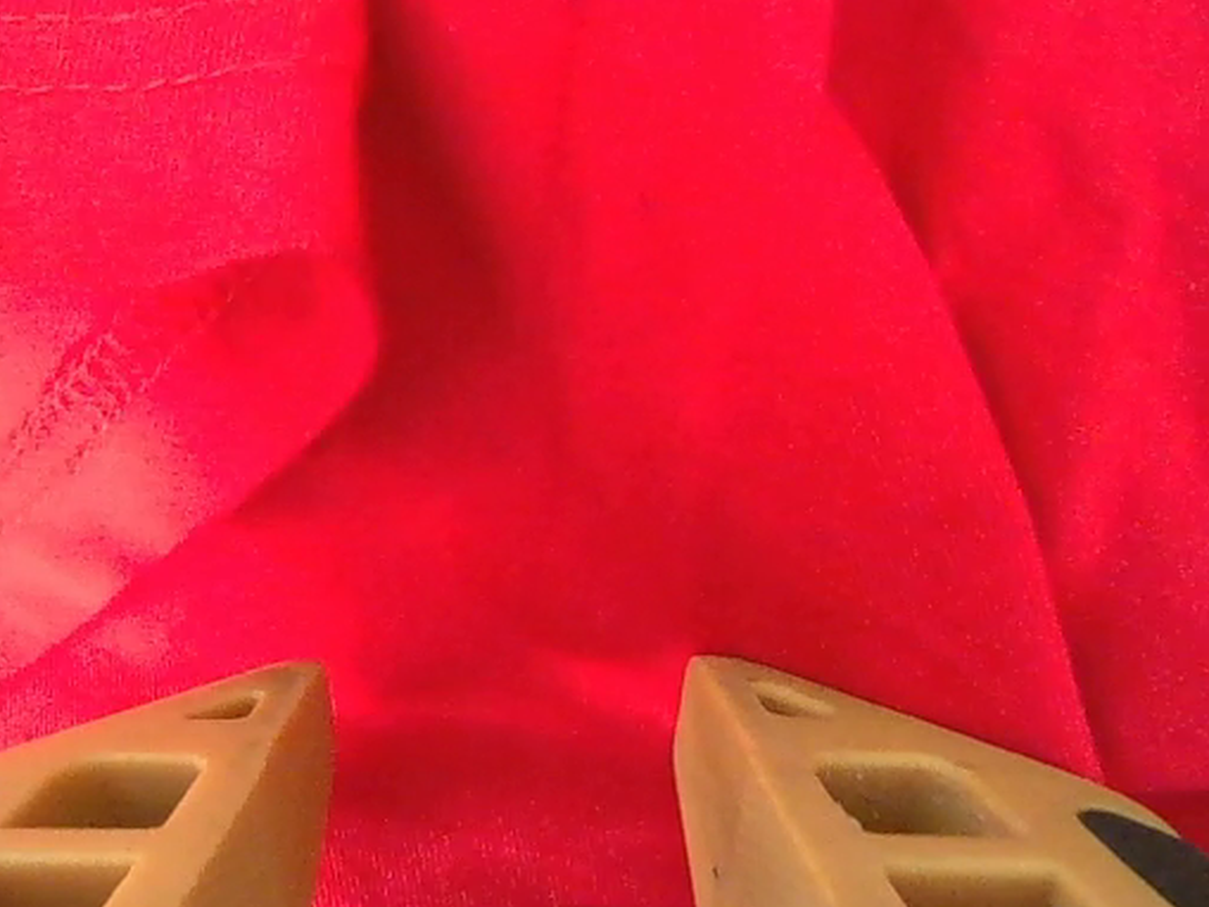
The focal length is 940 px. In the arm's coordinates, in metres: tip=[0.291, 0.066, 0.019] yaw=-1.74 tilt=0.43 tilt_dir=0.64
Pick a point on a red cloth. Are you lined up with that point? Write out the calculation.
Red cloth: at (773, 176)
Spot straight below the gripper: (536, 666)
Offset right in the image ≈ 0.023 m
Offset up in the image ≈ 0.052 m
Image right, in the arm's axes = (cos(yaw), sin(yaw)) = (cos(-1.74), sin(-1.74)) = (-0.168, -0.986)
Image up, in the arm's axes = (-sin(yaw), cos(yaw)) = (0.986, -0.168)
Move = offset right × image right + offset up × image up = 0.023 × (-0.168, -0.986) + 0.052 × (0.986, -0.168) = (0.047, -0.031) m
Goal = tip + move = (0.291, 0.066) + (0.047, -0.031) = (0.338, 0.035) m
Distance to move = √(0.047² + (-0.031)²) = 0.056 m
Lined up (within 0.02 m)? 0.056 ≥ 0.02, so no
